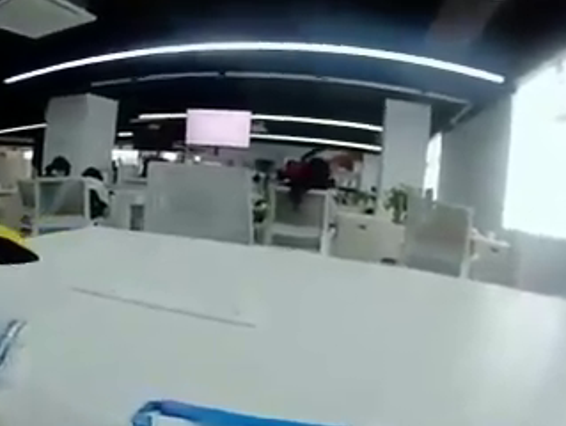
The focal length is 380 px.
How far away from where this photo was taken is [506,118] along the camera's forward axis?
4252mm

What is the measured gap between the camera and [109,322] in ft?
1.342

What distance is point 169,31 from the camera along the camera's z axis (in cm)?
389.4

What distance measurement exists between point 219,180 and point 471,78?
14.500 feet

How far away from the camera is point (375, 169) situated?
225.31 inches

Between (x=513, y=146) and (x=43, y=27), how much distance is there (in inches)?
211.70

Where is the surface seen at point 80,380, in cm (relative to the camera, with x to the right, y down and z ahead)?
(-17.5, 14.2, 27.1)

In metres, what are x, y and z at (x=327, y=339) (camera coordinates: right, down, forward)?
(0.057, 0.155, 0.448)

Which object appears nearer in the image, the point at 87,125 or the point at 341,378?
the point at 341,378

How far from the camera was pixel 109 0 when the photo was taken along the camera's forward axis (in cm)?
313.0

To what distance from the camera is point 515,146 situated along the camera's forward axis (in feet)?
13.033

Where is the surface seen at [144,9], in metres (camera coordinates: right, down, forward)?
(-1.345, -2.229, 3.413)

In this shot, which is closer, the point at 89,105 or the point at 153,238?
the point at 153,238

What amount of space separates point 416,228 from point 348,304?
2123 mm

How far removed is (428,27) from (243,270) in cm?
383.0

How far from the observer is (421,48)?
13.000ft

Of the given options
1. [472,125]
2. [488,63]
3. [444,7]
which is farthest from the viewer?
[472,125]

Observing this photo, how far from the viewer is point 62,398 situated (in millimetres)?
239

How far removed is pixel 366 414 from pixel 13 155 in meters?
5.733

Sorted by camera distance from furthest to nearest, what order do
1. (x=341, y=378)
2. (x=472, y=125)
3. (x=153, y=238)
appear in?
(x=472, y=125) > (x=153, y=238) > (x=341, y=378)

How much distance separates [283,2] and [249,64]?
163.0 cm

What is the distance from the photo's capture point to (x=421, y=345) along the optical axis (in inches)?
18.32
